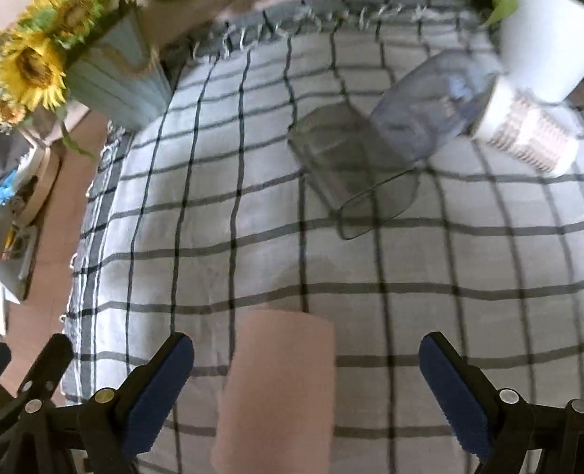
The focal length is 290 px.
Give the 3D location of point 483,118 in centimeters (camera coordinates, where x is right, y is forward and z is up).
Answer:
(15.3, 18.4, 10.0)

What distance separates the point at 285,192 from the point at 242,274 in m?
0.08

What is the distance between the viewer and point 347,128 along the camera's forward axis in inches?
7.90

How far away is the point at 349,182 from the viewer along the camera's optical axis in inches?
7.11

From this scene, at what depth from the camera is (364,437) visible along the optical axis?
0.539ft

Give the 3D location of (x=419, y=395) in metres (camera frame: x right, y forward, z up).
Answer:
(0.088, 0.167, -0.110)

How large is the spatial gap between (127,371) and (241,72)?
0.39 m

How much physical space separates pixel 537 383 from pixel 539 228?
0.13 meters

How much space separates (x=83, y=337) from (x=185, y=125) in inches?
11.36

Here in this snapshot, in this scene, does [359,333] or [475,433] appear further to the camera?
[359,333]

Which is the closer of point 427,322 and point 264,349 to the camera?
point 264,349

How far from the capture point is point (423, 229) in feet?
0.69

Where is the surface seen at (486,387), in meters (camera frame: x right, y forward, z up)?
(0.057, 0.063, -0.044)

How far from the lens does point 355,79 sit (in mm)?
291

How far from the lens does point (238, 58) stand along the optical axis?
0.37 m

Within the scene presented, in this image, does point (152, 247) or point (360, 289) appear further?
point (152, 247)

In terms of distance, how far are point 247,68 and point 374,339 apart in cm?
36.8

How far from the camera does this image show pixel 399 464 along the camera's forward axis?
0.15 metres

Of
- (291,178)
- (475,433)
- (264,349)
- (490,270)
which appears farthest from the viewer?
(291,178)

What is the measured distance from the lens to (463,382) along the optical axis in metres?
0.07

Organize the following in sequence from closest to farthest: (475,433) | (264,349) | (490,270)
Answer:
(475,433) < (264,349) < (490,270)

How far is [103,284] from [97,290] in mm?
13

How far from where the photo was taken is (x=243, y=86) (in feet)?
1.10
